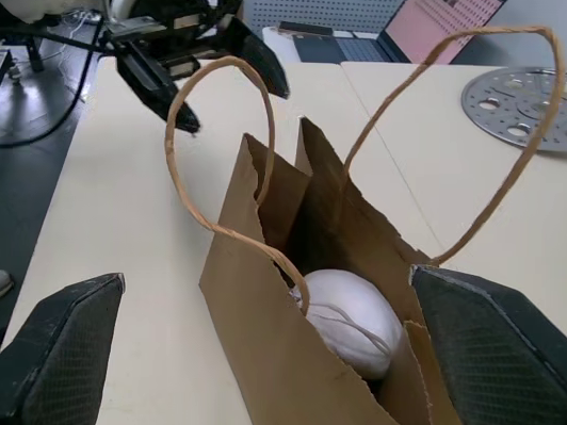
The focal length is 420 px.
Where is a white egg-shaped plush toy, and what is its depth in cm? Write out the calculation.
Location: (356, 322)
Edges: (308, 274), (391, 356)
Span in pixels = sqrt((391 - 308)^2 + (356 - 274)^2) = 117 px
Actual span: about 6.5 cm
Depth = focal length * actual span / span in pixels = 420 * 6.5 / 117 = 23.3 cm
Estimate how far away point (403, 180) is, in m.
0.457
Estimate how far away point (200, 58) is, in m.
0.296
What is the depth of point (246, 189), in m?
0.224
